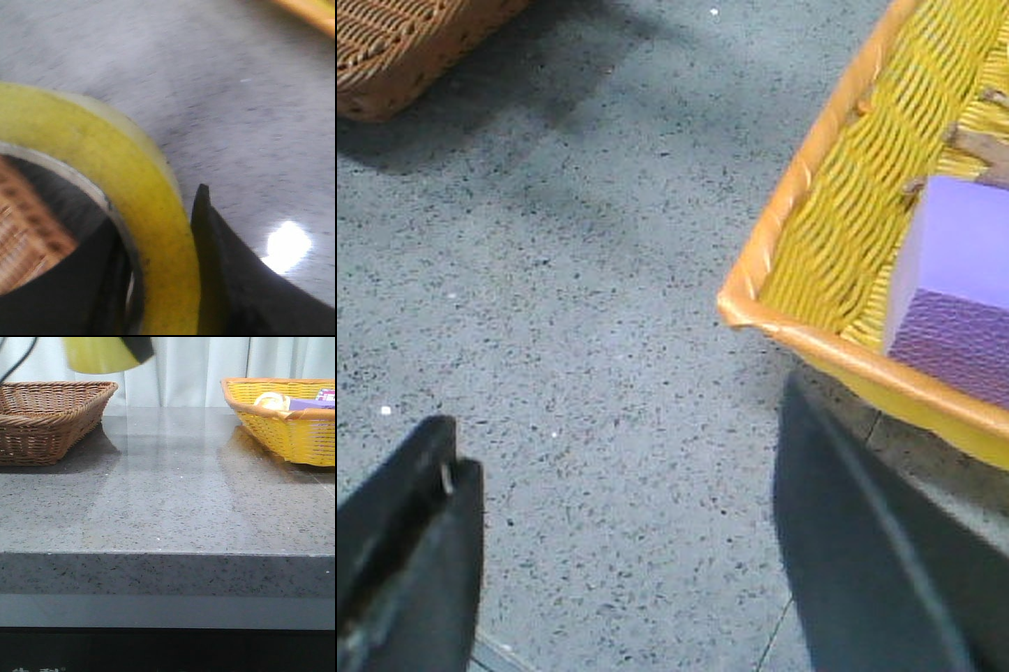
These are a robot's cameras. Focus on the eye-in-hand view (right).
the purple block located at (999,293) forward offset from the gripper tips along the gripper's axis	0.17 meters.
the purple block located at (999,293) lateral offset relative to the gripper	Right 0.13 meters.
